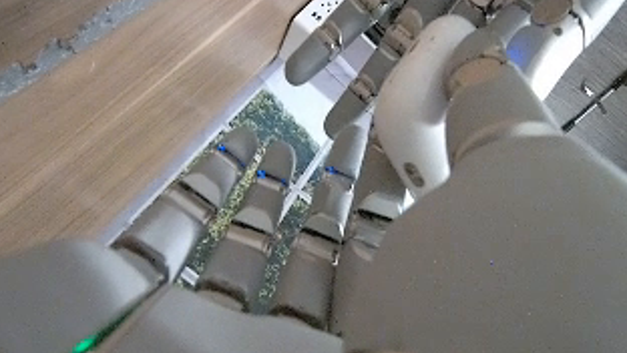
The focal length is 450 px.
Prompt: What's the range from the camera to the surface at (282, 7)?
Response: about 61.7 centimeters

Prompt: What depth would a depth sensor at the camera report for the surface at (17, 189)?
Response: about 29.6 centimeters

Prompt: Determine whether the surface at (107, 331) is positioned at a distance of less than 13 centimeters from the camera. Answer yes or no.
Response: yes

Prompt: Taking 3.4 centimeters as the threshold, is the surface at (103, 317) beyond it from the camera? Answer yes or no.
Response: yes

Prompt: Guess how far the surface at (266, 109) is from the lens.
Response: about 69.5 centimeters

Prompt: Could you estimate how far the surface at (33, 181) is from the camera?
Response: about 31.0 centimeters

Prompt: Distance of the surface at (29, 127) from the lens?
Response: about 27.3 centimeters

